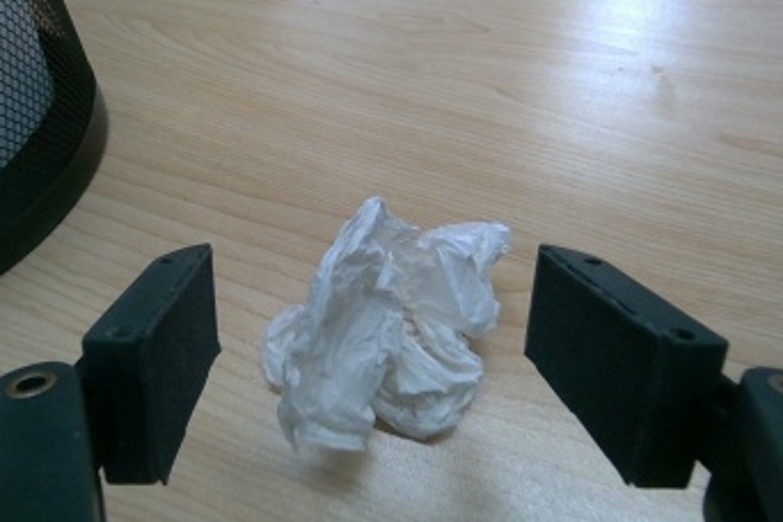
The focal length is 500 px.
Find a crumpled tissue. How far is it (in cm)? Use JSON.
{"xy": [388, 323], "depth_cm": 13.1}
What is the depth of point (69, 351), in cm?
16.2
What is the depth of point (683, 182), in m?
0.187
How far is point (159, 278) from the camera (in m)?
0.086
